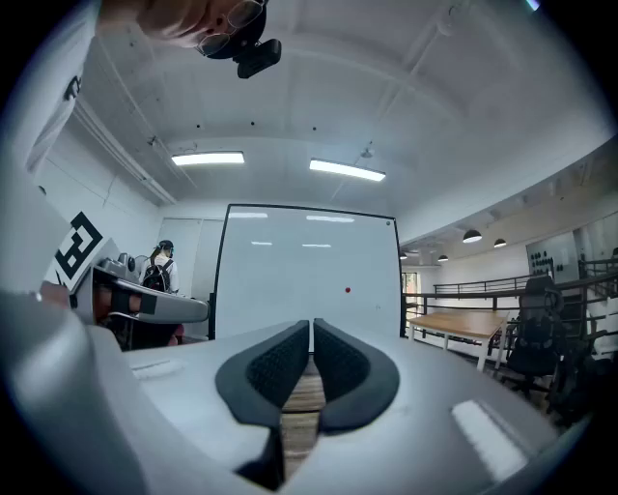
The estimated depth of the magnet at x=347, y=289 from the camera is 2.7 feet.
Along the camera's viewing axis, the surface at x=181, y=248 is 8.1 feet out.
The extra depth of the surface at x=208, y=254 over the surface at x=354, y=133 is 1.3 feet.
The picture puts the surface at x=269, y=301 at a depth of 2.5 feet.
